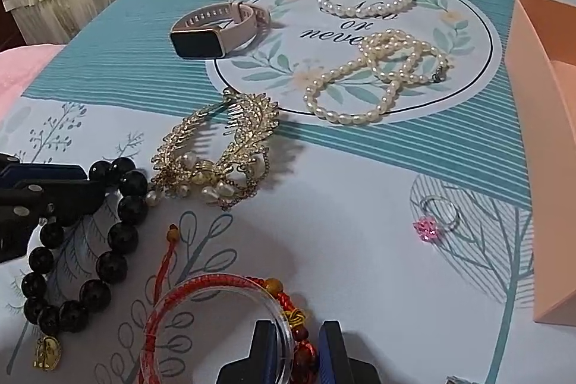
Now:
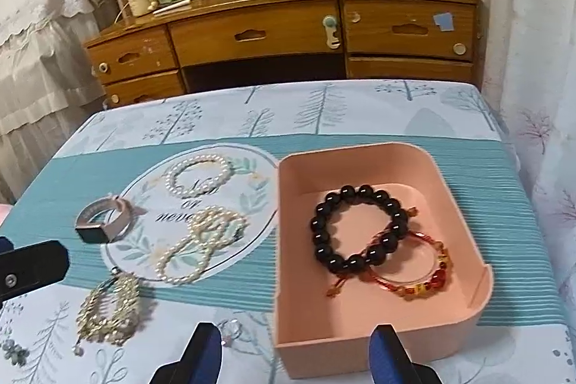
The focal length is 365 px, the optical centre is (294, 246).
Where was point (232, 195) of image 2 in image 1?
[421, 27]
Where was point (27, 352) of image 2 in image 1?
hidden
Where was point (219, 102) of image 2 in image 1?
out of view
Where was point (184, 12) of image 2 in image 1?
out of view
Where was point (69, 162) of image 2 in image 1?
out of view
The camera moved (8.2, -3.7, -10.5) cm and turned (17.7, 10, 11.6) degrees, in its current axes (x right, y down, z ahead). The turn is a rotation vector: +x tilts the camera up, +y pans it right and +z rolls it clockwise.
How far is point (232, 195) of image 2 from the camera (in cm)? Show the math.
In image 1: (421, 27)
Lens distortion: too large to triangulate
Estimated depth ≈ 35.4 cm
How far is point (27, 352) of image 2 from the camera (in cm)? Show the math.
In image 1: hidden, so can't triangulate
Estimated depth ≈ 26.3 cm
